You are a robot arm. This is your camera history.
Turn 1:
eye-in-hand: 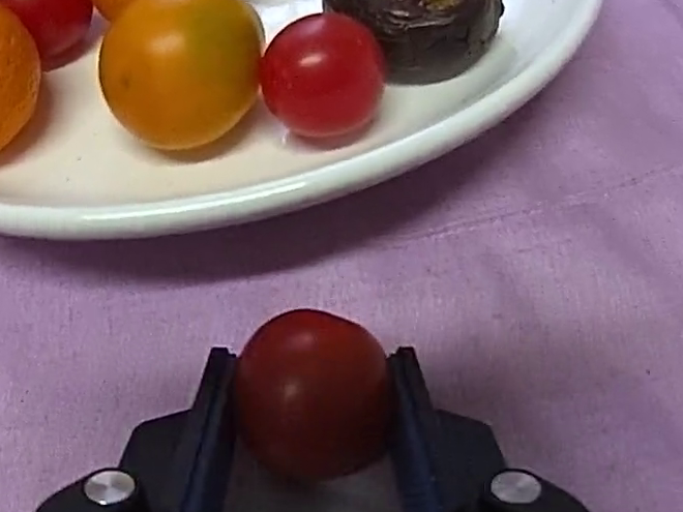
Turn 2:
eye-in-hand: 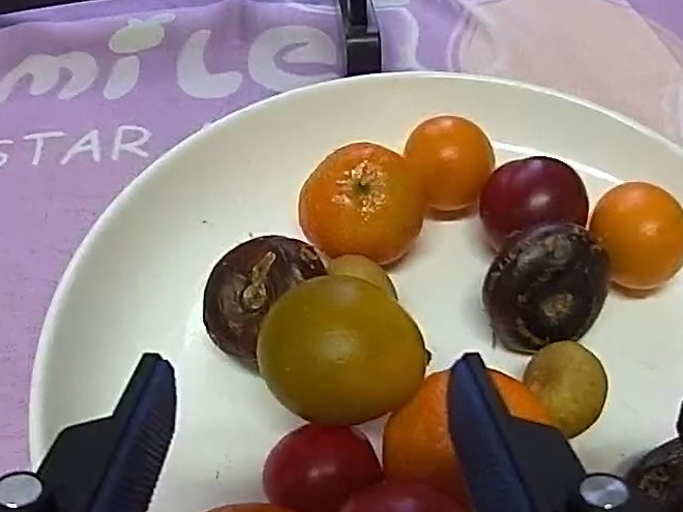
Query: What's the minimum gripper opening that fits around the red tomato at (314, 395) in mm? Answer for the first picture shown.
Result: 27
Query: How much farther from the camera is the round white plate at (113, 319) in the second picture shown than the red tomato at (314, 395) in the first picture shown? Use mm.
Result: 93
